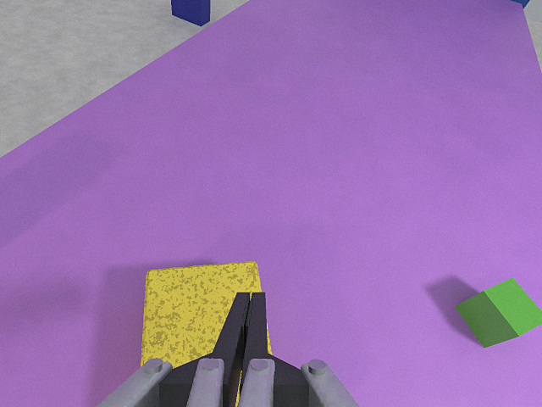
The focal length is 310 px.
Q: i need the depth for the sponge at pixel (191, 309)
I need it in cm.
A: 19.1
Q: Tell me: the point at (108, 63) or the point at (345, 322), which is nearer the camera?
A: point at (345, 322)
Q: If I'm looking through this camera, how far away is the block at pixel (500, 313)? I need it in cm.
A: 22.6
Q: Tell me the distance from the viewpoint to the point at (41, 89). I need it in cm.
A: 140.7
